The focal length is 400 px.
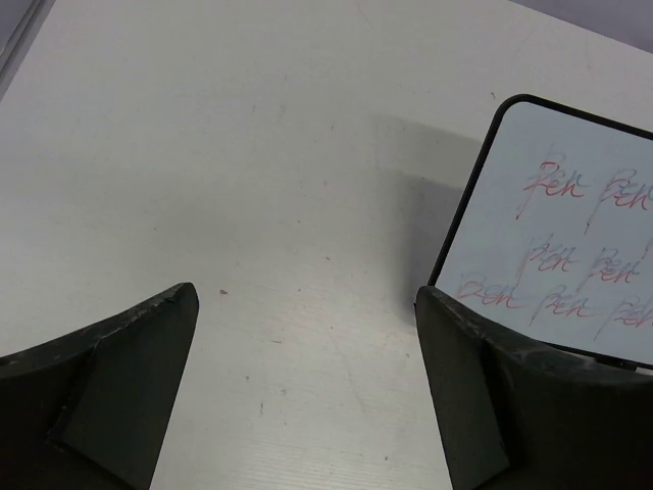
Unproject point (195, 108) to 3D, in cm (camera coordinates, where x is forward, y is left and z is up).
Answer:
(41.5, 12.8, 14.6)

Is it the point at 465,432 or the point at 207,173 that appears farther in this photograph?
the point at 207,173

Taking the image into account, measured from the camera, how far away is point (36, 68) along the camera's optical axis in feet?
1.29

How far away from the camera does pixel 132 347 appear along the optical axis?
0.10 metres

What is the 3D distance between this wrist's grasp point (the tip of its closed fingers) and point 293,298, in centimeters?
23.2

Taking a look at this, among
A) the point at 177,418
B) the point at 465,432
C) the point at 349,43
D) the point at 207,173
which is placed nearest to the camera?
the point at 465,432

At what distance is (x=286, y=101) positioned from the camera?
0.44 metres

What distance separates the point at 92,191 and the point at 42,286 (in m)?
0.10

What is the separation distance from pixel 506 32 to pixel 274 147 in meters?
0.38

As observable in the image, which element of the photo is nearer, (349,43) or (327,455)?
(327,455)

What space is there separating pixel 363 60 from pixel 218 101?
0.18 metres

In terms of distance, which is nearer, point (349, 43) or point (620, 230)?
point (620, 230)

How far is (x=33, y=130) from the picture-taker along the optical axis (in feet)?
1.24

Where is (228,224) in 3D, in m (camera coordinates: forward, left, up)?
(0.386, 0.087, 0.024)

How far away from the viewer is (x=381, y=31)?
494 mm

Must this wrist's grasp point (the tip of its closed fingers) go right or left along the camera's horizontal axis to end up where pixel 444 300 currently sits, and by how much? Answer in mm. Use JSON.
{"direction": "right", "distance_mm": 44}

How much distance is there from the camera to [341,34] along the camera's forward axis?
0.48 metres

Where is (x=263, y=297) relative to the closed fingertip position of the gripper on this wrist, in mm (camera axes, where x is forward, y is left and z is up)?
(224, 46, -28)

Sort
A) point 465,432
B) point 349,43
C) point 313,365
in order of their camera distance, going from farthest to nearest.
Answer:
point 349,43 > point 313,365 > point 465,432

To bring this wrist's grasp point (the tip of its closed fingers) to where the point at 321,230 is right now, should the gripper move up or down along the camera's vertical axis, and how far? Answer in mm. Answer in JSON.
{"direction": "up", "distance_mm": 36}

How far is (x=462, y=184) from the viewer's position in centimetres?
45.2

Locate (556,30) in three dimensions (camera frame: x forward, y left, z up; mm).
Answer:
(561, -337, 310)

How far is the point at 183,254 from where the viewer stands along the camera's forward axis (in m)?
0.37

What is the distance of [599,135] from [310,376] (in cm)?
31.4

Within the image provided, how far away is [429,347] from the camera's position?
132mm

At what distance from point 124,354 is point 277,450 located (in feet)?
0.93

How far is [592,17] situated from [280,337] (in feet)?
2.10
